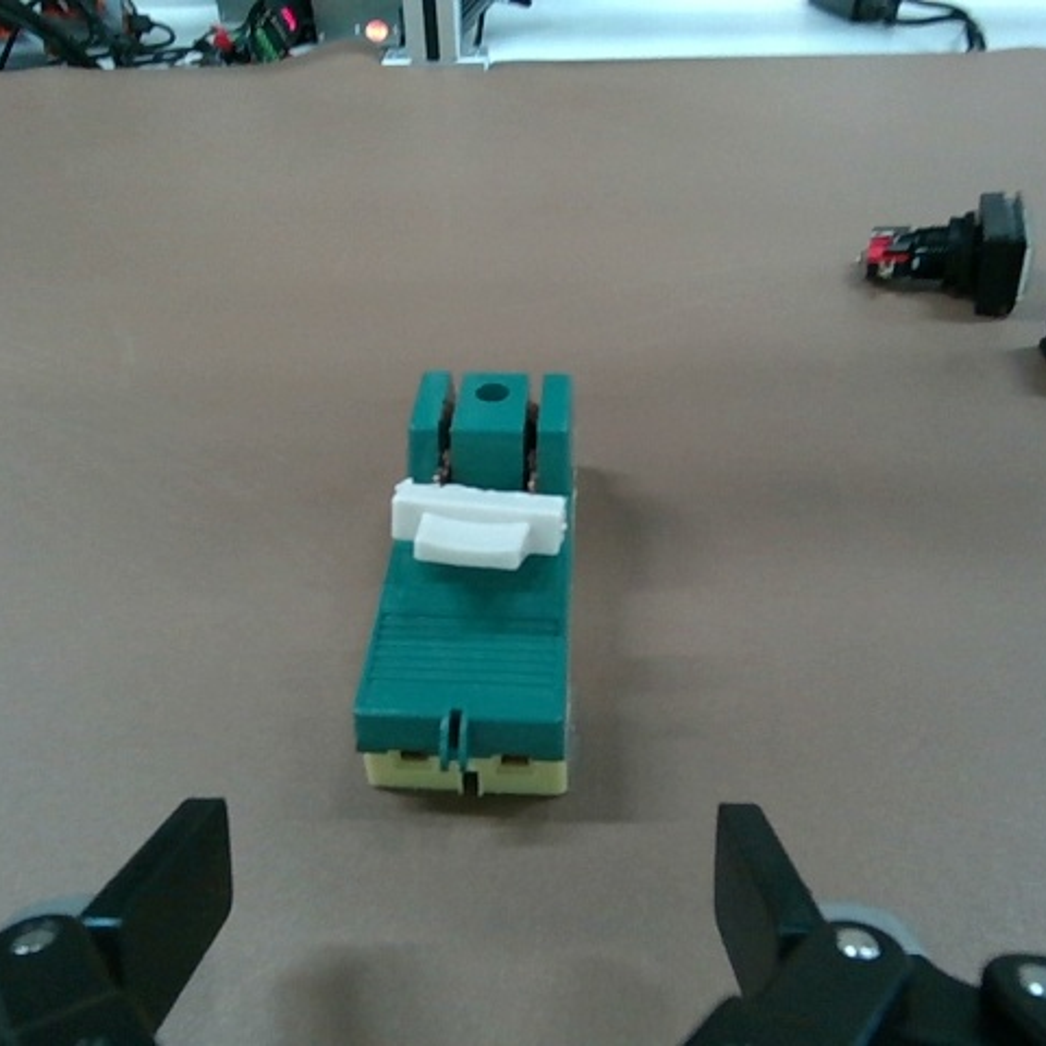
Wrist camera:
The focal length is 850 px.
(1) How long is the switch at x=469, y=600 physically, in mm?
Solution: approx. 107 mm
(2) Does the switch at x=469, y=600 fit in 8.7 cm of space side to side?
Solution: yes
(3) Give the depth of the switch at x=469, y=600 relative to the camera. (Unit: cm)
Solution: approx. 18.8 cm
